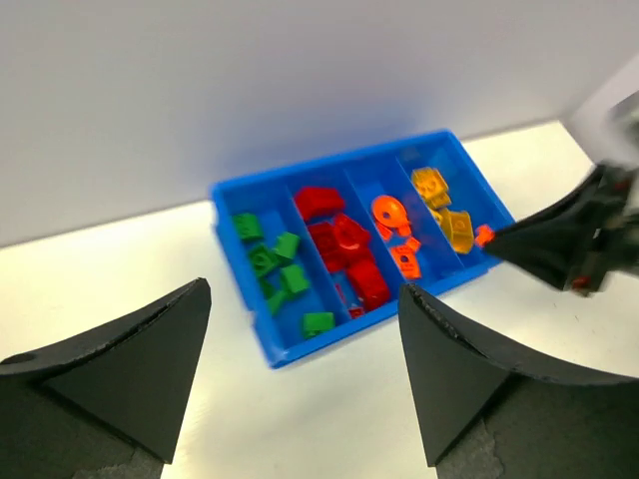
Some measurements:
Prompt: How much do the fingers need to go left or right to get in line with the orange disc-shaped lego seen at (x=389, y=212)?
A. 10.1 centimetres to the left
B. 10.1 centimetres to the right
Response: B. 10.1 centimetres to the right

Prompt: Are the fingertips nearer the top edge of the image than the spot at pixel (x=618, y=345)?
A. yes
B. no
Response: A. yes

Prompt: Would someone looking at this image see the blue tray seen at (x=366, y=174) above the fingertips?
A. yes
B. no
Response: A. yes

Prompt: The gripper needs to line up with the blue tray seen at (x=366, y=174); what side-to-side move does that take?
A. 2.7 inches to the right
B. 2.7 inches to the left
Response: A. 2.7 inches to the right

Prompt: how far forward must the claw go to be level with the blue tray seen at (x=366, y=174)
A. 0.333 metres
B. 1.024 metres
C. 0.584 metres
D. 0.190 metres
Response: A. 0.333 metres

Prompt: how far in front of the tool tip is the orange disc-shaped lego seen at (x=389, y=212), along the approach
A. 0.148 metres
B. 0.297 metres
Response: B. 0.297 metres

